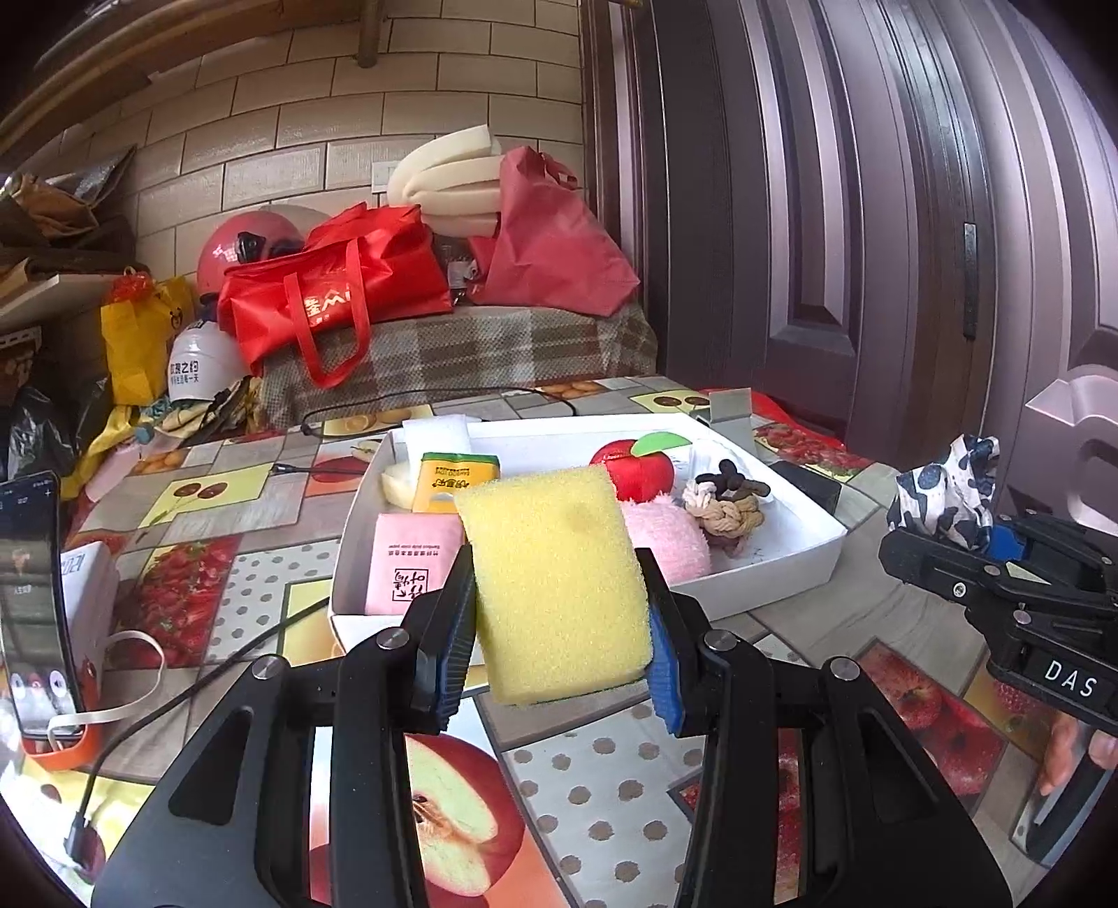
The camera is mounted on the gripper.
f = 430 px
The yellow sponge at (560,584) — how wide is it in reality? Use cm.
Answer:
3.8 cm
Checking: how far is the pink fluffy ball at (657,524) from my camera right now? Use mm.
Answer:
237 mm
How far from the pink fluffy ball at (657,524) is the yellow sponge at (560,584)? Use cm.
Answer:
15.3 cm
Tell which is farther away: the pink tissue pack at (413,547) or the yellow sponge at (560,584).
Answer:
the pink tissue pack
